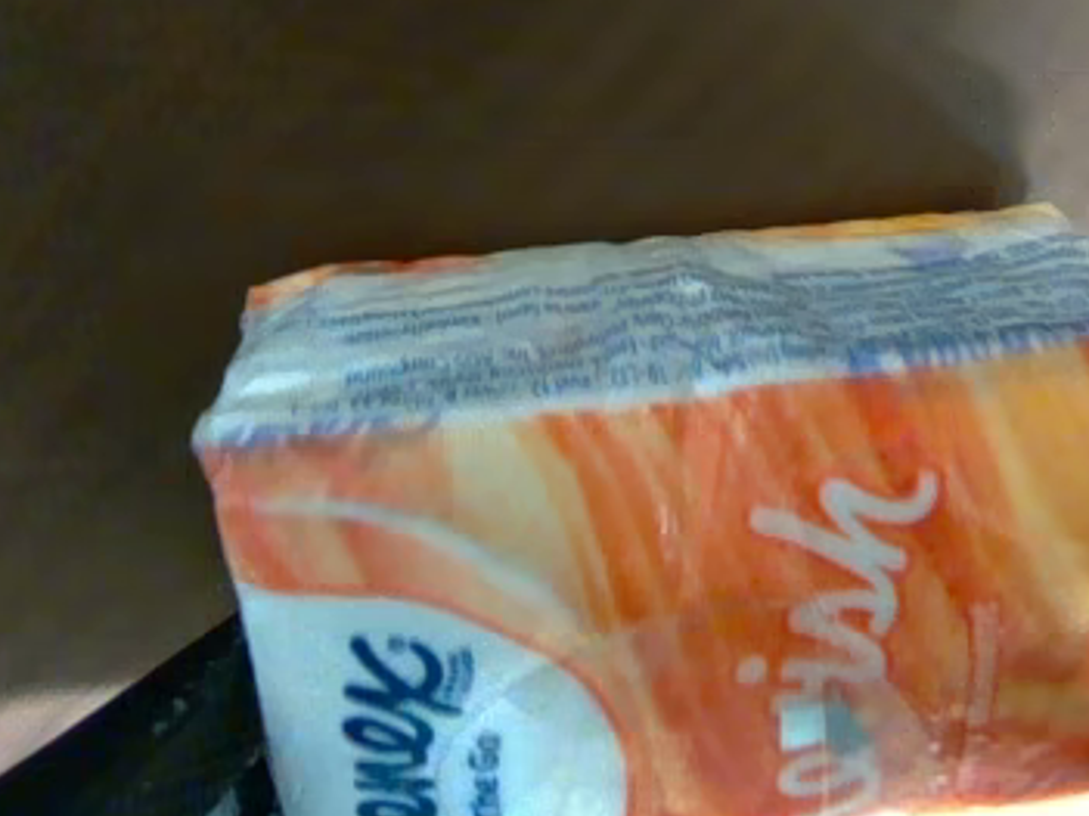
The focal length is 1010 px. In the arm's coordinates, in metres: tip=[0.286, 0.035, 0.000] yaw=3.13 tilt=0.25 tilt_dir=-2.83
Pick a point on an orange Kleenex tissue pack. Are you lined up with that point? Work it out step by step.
Orange Kleenex tissue pack: at (702, 519)
Spot straight below the gripper: (690, 663)
Error right in the image ~ -0.003 m
Error up in the image ~ 0.027 m
Image right, in the arm's axes = (cos(yaw), sin(yaw)) = (cos(3.13), sin(3.13)) = (-1.000, 0.012)
Image up, in the arm's axes = (-sin(yaw), cos(yaw)) = (-0.012, -1.000)
Move = error right * image right + error up * image up = -0.003 * (-1.000, 0.012) + 0.027 * (-0.012, -1.000) = (0.003, -0.027) m
Target = tip + move = (0.286, 0.035) + (0.003, -0.027) = (0.289, 0.008) m
Distance to move = sqrt(0.003**2 + (-0.027)**2) = 0.027 m
Lined up (within 0.02 m)? 0.027 >= 0.02, so no
